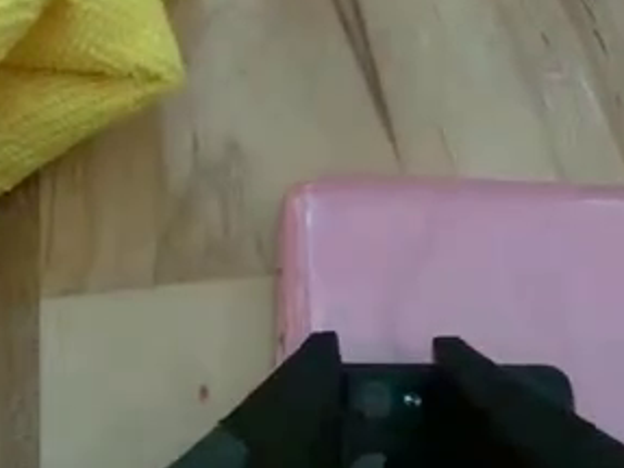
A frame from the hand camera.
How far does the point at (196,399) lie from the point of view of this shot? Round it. Approx. 12cm.
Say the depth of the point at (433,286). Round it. Approx. 12cm.
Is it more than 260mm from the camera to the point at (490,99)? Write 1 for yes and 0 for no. 0
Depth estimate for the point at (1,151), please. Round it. Approx. 12cm.
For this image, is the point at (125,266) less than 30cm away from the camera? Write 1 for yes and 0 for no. 1
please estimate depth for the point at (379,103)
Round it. Approx. 15cm.
